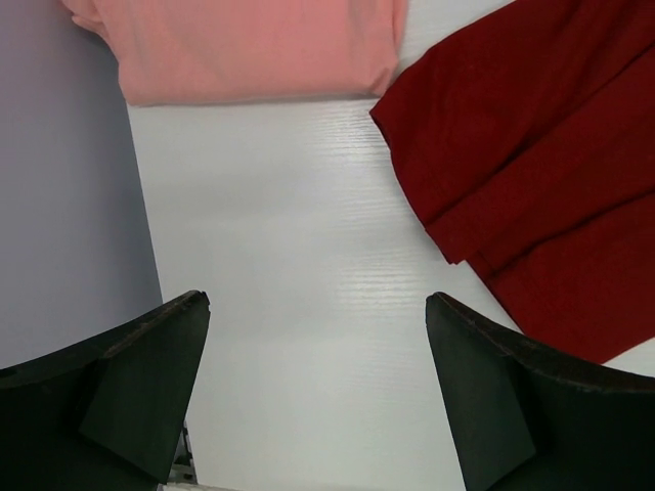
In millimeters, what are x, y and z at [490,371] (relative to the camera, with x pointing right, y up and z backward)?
(35, -26, -87)

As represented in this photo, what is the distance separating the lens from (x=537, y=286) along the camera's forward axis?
0.268 metres

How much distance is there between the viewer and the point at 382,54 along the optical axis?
244 mm

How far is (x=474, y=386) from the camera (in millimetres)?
98

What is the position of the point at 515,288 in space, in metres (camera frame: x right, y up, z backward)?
(0.126, -0.026, -0.272)

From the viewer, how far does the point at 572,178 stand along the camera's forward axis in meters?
0.252

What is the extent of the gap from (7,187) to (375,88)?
10.21 inches

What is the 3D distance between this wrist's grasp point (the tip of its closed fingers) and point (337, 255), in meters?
0.161

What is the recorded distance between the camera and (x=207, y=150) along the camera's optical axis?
12.48 inches

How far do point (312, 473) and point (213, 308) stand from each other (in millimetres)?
177

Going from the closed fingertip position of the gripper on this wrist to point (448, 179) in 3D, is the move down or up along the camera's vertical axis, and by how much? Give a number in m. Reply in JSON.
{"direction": "up", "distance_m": 0.064}

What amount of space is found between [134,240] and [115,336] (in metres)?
0.308

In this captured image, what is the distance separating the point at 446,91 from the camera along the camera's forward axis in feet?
0.856

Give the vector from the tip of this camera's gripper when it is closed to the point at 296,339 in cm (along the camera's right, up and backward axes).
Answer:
(-2.3, -5.7, -18.7)

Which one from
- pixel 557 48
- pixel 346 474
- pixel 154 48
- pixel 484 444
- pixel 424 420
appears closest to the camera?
pixel 484 444

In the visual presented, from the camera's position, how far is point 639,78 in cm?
22.6

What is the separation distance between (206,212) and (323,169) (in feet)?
0.352

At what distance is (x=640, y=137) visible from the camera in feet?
0.779

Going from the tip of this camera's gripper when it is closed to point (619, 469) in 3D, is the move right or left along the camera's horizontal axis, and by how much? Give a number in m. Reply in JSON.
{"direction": "right", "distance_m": 0.045}

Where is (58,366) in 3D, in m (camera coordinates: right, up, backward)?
(-0.054, -0.023, -0.078)

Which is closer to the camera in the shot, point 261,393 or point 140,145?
point 140,145

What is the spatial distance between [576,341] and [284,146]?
248 millimetres

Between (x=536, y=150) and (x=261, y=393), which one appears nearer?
(x=536, y=150)

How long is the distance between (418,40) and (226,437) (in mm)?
374

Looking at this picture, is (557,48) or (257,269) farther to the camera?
(257,269)

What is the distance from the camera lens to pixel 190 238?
34.0cm

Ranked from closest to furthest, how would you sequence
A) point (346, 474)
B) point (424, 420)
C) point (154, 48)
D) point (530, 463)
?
1. point (530, 463)
2. point (154, 48)
3. point (424, 420)
4. point (346, 474)
